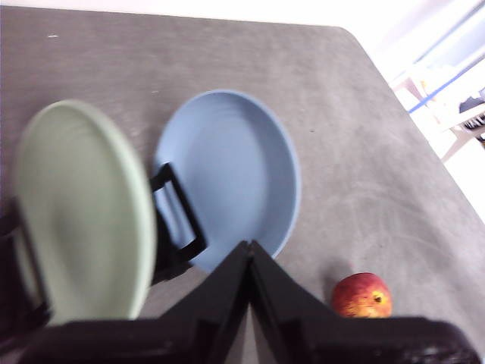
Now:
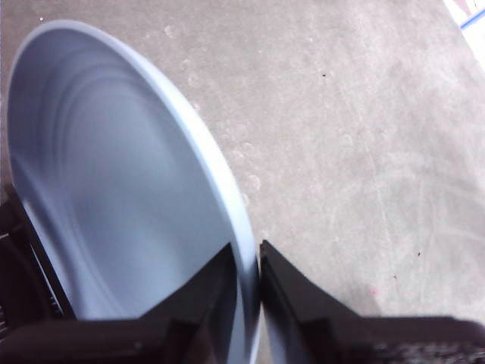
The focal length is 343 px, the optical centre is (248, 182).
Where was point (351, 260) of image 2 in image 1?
[335, 243]
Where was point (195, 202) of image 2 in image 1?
[263, 160]
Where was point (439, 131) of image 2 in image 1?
[392, 171]
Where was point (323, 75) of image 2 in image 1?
[312, 131]
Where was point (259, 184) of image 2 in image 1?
hidden
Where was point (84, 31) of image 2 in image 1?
[218, 94]
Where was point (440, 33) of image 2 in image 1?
[390, 110]
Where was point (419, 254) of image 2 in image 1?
[381, 246]
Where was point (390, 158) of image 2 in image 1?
[358, 184]
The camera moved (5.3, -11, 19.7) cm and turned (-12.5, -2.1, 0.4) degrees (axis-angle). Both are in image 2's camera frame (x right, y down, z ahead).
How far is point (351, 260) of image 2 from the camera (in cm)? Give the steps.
In image 1: (335, 243)
Lens distortion: small
With the camera's turn undone = (335, 243) rotated by (12.5, 2.1, -0.4) degrees = (347, 167)
Shift in y = 167 - 260 = -93 px
Pixels from centre = 167 - 182 = -15 px
Depth = (focal length * move down - pixels from centre * move ahead) / shift = (343 * (-11) - (-15) * 19.7) / (-93) = (-3773 - (-295.5)) / (-93) = -3477.5 / (-93) = 37.4 cm
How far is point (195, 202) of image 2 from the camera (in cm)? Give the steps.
In image 1: (263, 160)
Lens distortion: small
With the camera's turn undone = (263, 160) rotated by (12.5, 2.1, -0.4) degrees = (276, 82)
Shift in y = 82 - 202 = -120 px
Pixels from centre = 82 - 182 = -100 px
Depth = (focal length * move down - pixels from centre * move ahead) / shift = (343 * (-11) - (-100) * 19.7) / (-120) = (-3773 - (-1970)) / (-120) = -1803 / (-120) = 15.0 cm
